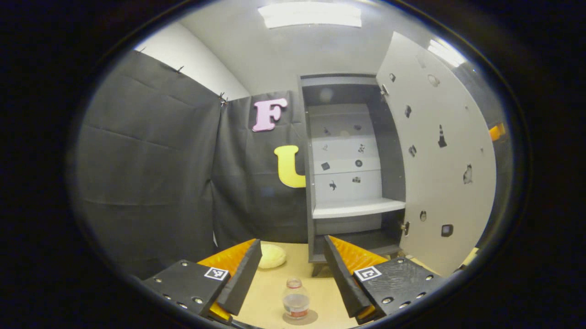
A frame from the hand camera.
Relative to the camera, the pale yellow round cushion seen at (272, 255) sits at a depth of 54.2 cm.
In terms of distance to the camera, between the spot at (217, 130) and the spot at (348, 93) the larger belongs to the spot at (217, 130).
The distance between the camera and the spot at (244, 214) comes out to 98.7 cm.
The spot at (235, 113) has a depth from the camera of 117.1 cm.
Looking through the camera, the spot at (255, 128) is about 109.2 cm away.
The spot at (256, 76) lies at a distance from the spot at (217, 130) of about 177.5 cm.
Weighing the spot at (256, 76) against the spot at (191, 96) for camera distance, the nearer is the spot at (191, 96).
